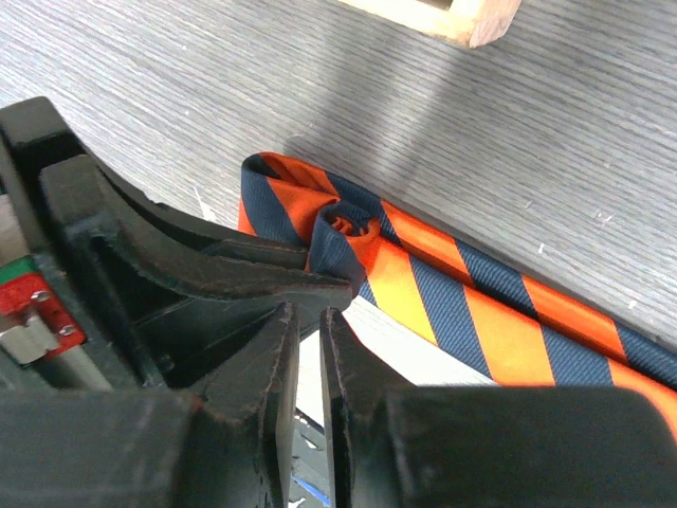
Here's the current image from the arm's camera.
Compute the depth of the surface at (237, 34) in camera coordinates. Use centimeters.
18.9 centimeters
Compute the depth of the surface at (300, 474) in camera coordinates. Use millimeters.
316 millimeters
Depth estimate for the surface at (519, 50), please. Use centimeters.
14.3 centimeters
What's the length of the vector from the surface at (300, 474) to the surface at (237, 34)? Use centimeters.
27.7 centimeters
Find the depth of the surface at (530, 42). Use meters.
0.142 meters
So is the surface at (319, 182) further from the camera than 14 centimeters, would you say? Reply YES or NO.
YES
